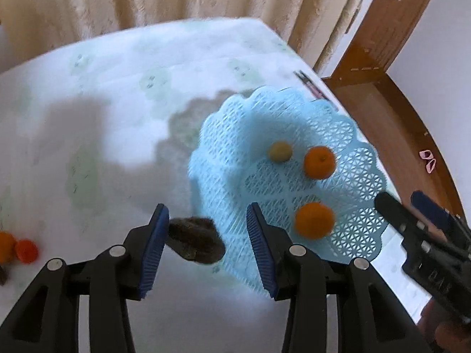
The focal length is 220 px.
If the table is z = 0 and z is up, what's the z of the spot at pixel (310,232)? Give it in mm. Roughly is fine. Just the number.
25
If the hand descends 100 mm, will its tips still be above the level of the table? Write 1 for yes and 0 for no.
0
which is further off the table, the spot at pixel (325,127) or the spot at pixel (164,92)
spot at pixel (325,127)
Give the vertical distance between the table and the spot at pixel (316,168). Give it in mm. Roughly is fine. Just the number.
28
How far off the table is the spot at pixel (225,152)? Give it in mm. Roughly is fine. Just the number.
24
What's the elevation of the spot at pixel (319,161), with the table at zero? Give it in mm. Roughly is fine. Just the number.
33
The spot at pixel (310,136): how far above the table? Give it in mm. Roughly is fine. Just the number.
20
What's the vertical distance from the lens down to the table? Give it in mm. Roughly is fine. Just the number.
213
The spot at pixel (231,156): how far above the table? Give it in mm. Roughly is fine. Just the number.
16
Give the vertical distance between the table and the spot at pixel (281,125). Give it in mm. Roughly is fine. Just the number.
21
